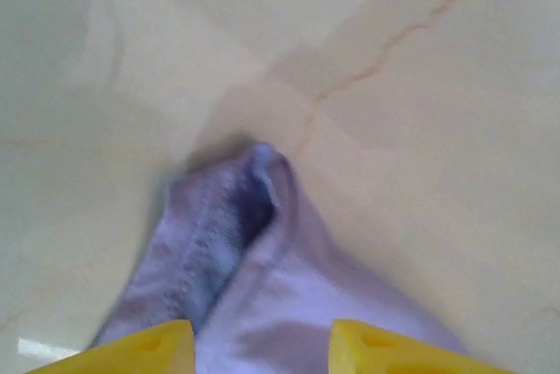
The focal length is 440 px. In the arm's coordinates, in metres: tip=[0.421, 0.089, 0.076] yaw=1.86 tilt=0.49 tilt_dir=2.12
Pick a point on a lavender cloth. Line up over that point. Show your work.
Lavender cloth: at (243, 262)
Going straight down, the gripper lands at: (183, 241)
Gap right in the picture ≈ 0.018 m
Gap up in the picture ≈ -0.010 m
Picture right, in the arm's axes = (cos(yaw), sin(yaw)) = (cos(1.86), sin(1.86)) = (-0.285, 0.958)
Picture up, in the arm's axes = (-sin(yaw), cos(yaw)) = (-0.958, -0.285)
Move = gap right · picture right + gap up · picture up = 0.018 · (-0.285, 0.958) + (-0.010) · (-0.958, -0.285) = (0.004, 0.020) m
New position = tip + move = (0.421, 0.089) + (0.004, 0.020) = (0.425, 0.109) m
Distance to move = √(0.004² + 0.020²) = 0.02040 m
Lined up before moving (within 0.02 m)? 0.02040 ≥ 0.02, so no
